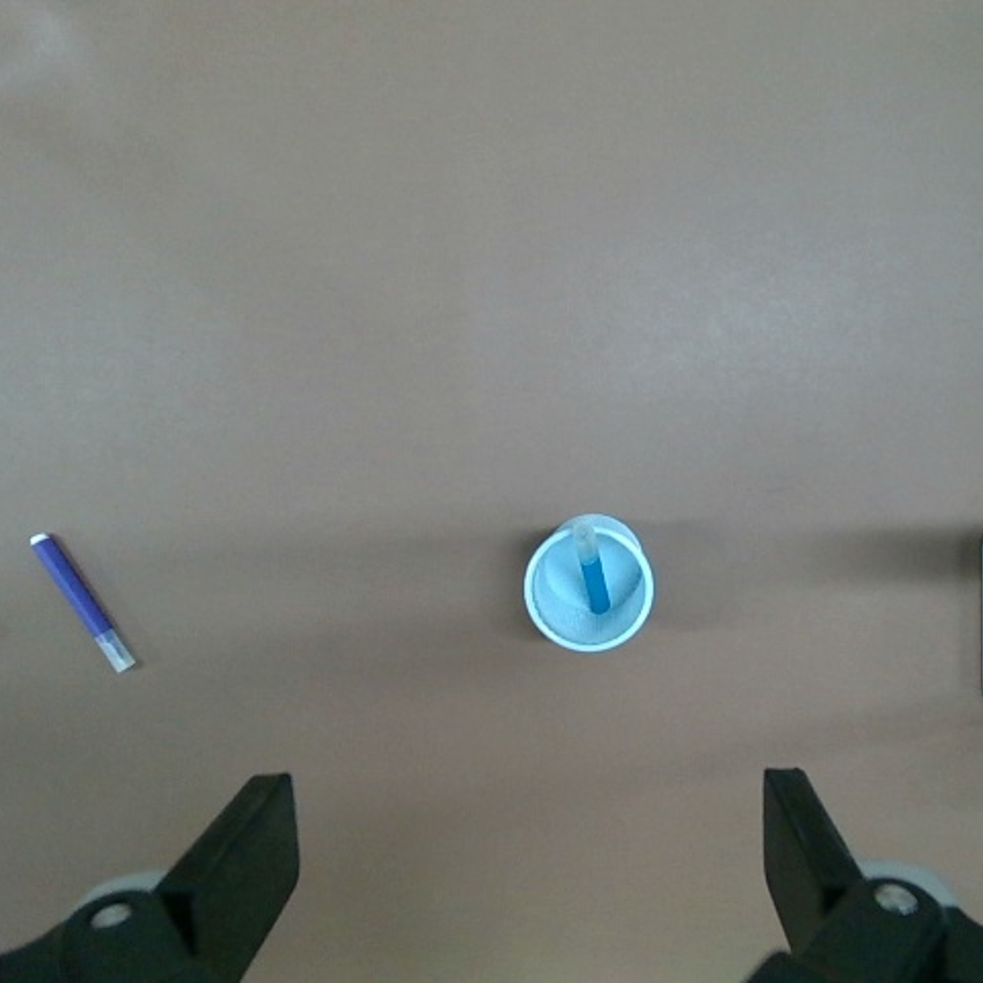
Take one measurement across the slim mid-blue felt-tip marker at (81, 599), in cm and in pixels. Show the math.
Actual size ≈ 13.2 cm
Edges: (38, 535), (127, 668)
Size in the image = √((127 − 38)² + (668 − 535)²) = 160 px
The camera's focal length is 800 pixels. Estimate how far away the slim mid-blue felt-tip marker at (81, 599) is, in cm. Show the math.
Depth = focal length × actual size / size in the image = 800 × 13.2 / 160 = 66.0 cm
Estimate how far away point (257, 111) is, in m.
0.614
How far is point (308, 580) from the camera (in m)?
0.658
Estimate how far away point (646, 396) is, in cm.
63.0
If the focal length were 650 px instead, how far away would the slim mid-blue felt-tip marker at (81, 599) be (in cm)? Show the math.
Depth = focal length × actual size / size in the image = 650 × 13.2 / 160 = 53.6 cm
